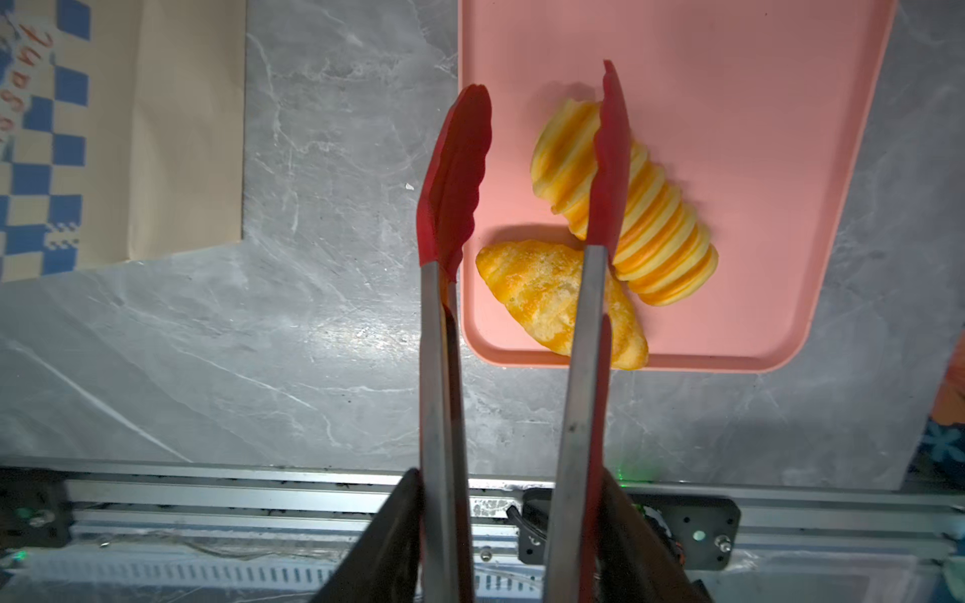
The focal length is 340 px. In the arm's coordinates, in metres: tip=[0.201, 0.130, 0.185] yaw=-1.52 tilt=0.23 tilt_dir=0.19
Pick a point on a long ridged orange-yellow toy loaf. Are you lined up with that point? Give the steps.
Long ridged orange-yellow toy loaf: at (665, 258)
Where the gripper would land: (507, 314)
Error right in the picture ≈ 0.098 m
Error up in the picture ≈ 0.039 m
Picture right, in the arm's axes = (cos(yaw), sin(yaw)) = (cos(-1.52), sin(-1.52)) = (0.051, -0.999)
Picture up, in the arm's axes = (-sin(yaw), cos(yaw)) = (0.999, 0.051)
Move = error right × picture right + error up × picture up = 0.098 × (0.051, -0.999) + 0.039 × (0.999, 0.051) = (0.044, -0.096) m
Goal = tip + move = (0.201, 0.130) + (0.044, -0.096) = (0.245, 0.034) m
Length of the move = √(0.044² + (-0.096)²) = 0.106 m
Lined up (within 0.02 m)? 0.106 ≥ 0.02, so no
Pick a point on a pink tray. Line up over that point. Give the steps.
Pink tray: at (749, 78)
Where the gripper would land: (507, 314)
Error right in the picture ≈ 0.160 m
Error up in the picture ≈ 0.147 m
Picture right, in the arm's axes = (cos(yaw), sin(yaw)) = (cos(-1.52), sin(-1.52)) = (0.051, -0.999)
Picture up, in the arm's axes = (-sin(yaw), cos(yaw)) = (0.999, 0.051)
Move = error right × picture right + error up × picture up = 0.160 × (0.051, -0.999) + 0.147 × (0.999, 0.051) = (0.155, -0.152) m
Goal = tip + move = (0.201, 0.130) + (0.155, -0.152) = (0.356, -0.022) m
Length of the move = √(0.155² + (-0.152)²) = 0.217 m
Lined up already (within 0.02 m)? 0.217 ≥ 0.02, so no
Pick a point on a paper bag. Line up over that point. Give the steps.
Paper bag: at (122, 76)
Where the gripper would land: (507, 314)
Error right in the picture ≈ -0.175 m
Error up in the picture ≈ 0.124 m
Picture right, in the arm's axes = (cos(yaw), sin(yaw)) = (cos(-1.52), sin(-1.52)) = (0.051, -0.999)
Picture up, in the arm's axes = (-sin(yaw), cos(yaw)) = (0.999, 0.051)
Move = error right × picture right + error up × picture up = -0.175 × (0.051, -0.999) + 0.124 × (0.999, 0.051) = (0.115, 0.181) m
Goal = tip + move = (0.201, 0.130) + (0.115, 0.181) = (0.316, 0.311) m
Length of the move = √(0.115² + 0.181²) = 0.214 m
Lined up already (within 0.02 m)? 0.214 ≥ 0.02, so no
